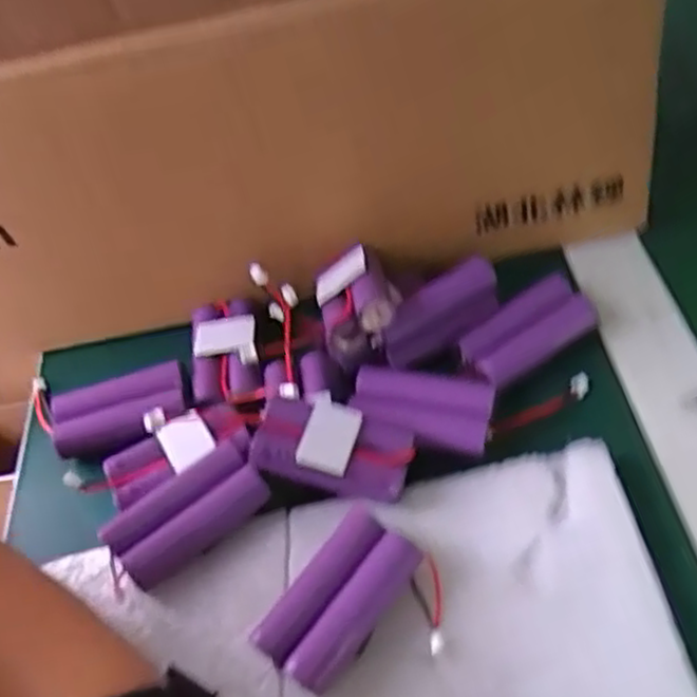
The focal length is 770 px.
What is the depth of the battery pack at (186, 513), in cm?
33.1
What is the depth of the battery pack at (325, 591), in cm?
29.9
